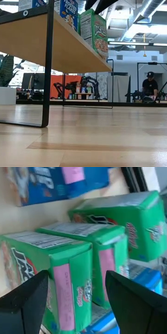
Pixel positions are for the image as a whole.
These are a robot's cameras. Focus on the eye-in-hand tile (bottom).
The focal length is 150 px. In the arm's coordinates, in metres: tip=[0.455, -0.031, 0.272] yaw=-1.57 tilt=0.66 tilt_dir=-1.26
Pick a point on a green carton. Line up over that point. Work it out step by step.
Green carton: pixel (53, 278)
Where the gripper would land: (72, 275)
Gap right in the image: about -0.015 m
Gap up in the image: about -0.001 m
Image right, in the arm's axes = (cos(yaw), sin(yaw)) = (cos(-1.57), sin(-1.57)) = (0.001, -1.000)
Image up, in the arm's axes = (-sin(yaw), cos(yaw)) = (1.000, 0.001)
Move = gap right * image right + gap up * image up = -0.015 * (0.001, -1.000) + (-0.001) * (1.000, 0.001) = (-0.001, 0.015) m
Target = tip + move = (0.455, -0.031) + (-0.001, 0.015) = (0.454, -0.016) m
Distance to move = sqrt((-0.001)^2 + 0.015^2) = 0.015 m
Lined up to begin with (within 0.02 m)? 0.015 < 0.02, so yes
